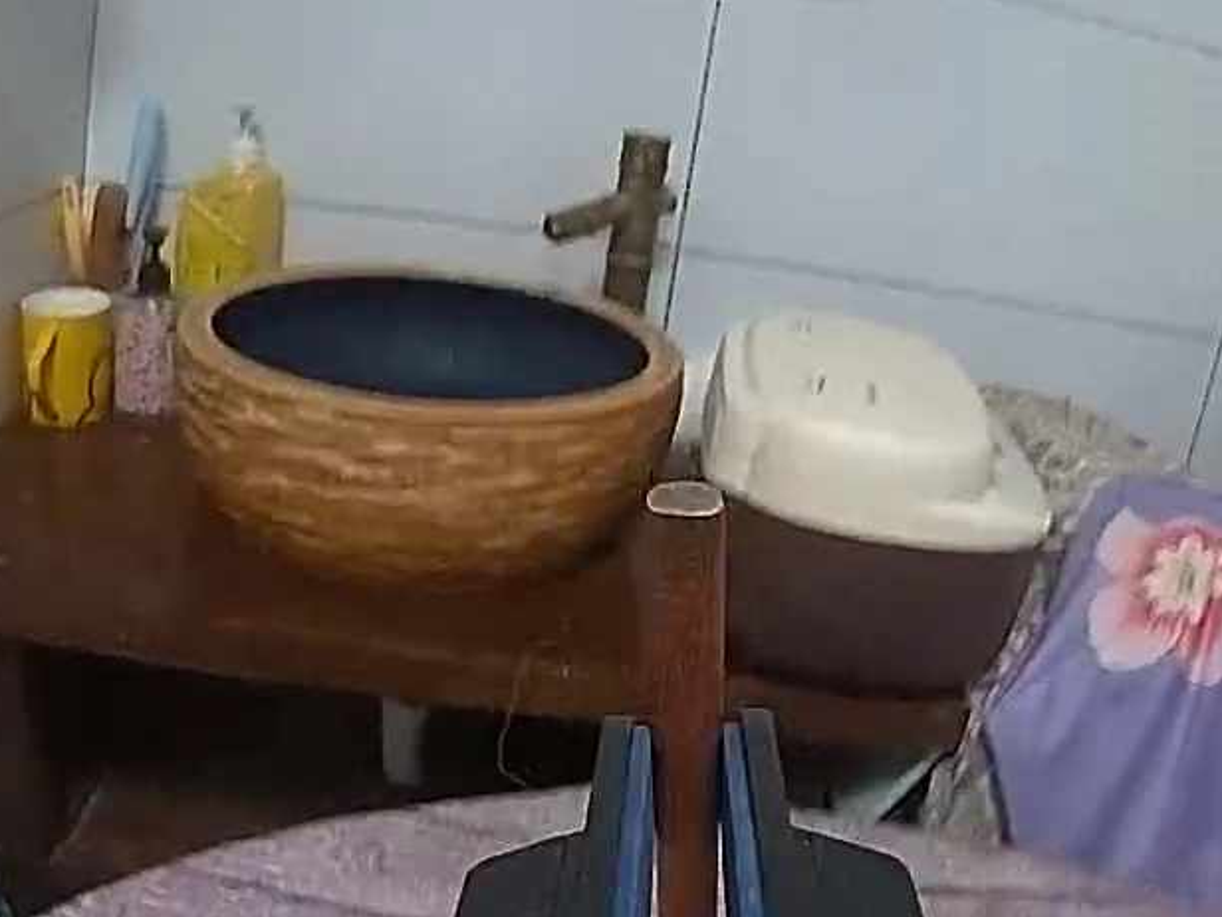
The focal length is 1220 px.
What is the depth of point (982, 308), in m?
1.194
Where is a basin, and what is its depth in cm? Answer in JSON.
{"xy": [381, 421], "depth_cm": 73.0}
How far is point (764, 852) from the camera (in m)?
0.096
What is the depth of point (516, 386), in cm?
101.9
